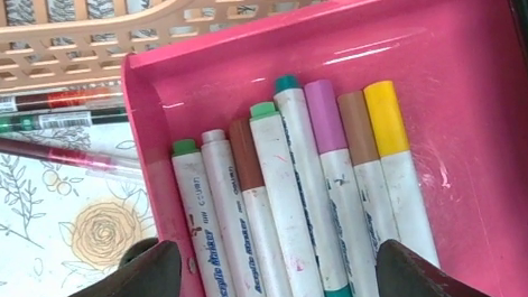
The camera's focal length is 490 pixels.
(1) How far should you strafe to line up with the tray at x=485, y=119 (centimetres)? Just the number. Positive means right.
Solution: 8.7
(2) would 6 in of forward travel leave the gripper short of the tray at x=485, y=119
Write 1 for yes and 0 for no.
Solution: 0
